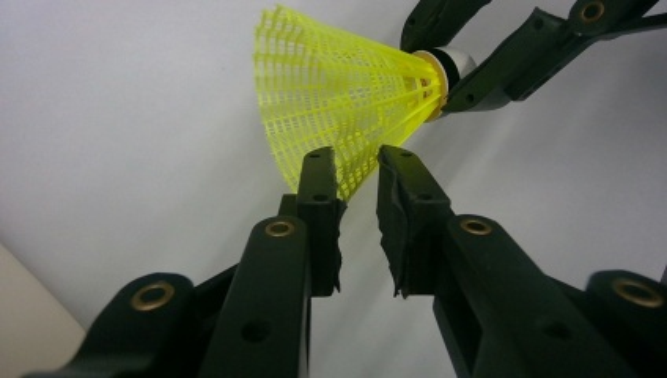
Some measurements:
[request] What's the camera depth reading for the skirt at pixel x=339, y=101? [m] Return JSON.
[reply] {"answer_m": 0.11}
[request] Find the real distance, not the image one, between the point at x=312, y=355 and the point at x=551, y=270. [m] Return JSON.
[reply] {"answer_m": 0.11}
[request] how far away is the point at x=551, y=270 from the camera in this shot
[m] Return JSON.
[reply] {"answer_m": 0.15}
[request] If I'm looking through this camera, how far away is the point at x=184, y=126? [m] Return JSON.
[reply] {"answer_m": 0.17}
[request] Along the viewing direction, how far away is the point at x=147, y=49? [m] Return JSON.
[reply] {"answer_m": 0.18}
